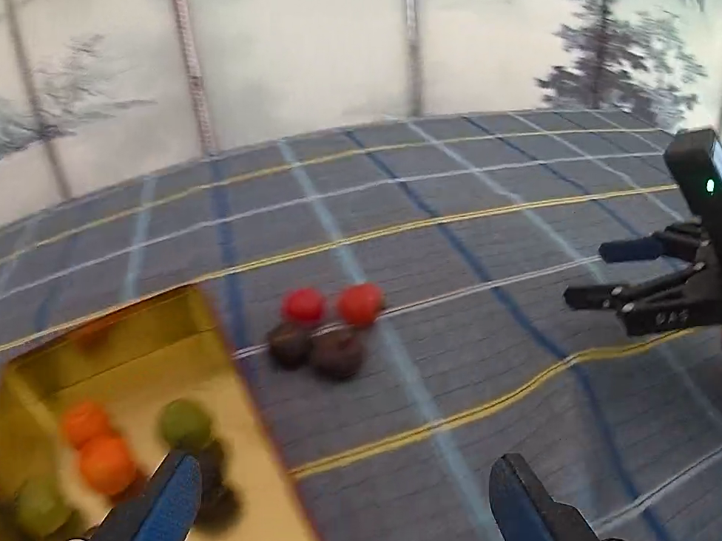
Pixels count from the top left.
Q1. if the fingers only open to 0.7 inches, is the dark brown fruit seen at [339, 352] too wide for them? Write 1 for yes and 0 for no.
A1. 1

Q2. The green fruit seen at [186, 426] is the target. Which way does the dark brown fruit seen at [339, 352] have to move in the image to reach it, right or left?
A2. left

